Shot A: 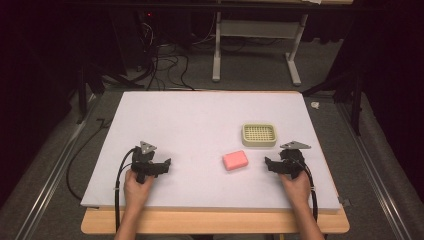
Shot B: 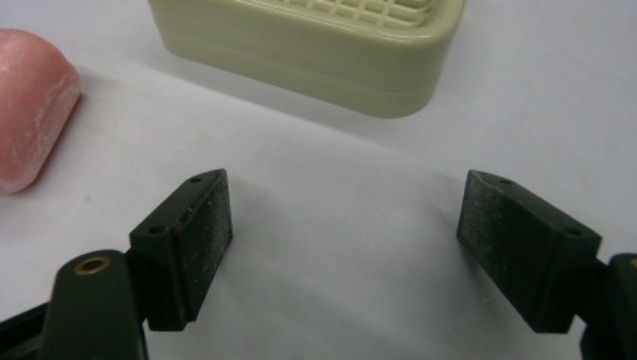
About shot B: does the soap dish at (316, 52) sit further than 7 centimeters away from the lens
Yes.
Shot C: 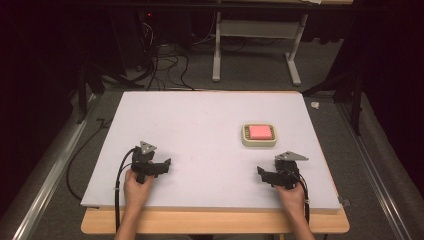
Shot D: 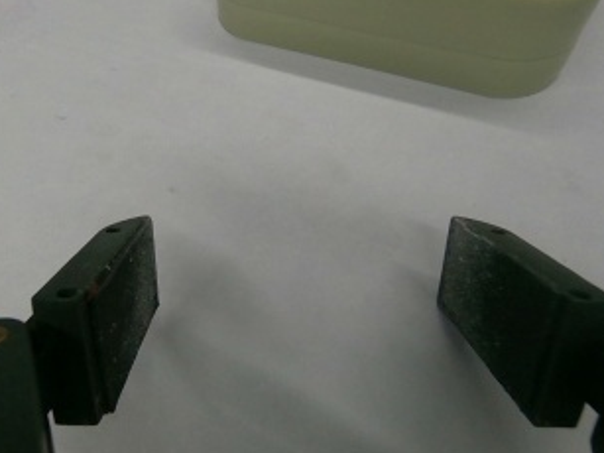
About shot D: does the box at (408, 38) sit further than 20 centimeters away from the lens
No.
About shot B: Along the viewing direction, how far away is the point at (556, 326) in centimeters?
6.4 centimeters.
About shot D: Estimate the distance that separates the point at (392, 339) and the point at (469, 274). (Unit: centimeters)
2.6 centimeters.
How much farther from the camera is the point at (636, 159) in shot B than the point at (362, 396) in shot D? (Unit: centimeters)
2.1 centimeters.
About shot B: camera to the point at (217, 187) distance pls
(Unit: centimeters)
8.3 centimeters.
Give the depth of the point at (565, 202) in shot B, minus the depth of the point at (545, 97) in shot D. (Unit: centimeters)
-3.2 centimeters.
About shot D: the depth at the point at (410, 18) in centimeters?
13.0 centimeters.
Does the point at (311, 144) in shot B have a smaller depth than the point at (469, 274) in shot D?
No.
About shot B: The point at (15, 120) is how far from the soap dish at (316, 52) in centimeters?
9.5 centimeters.
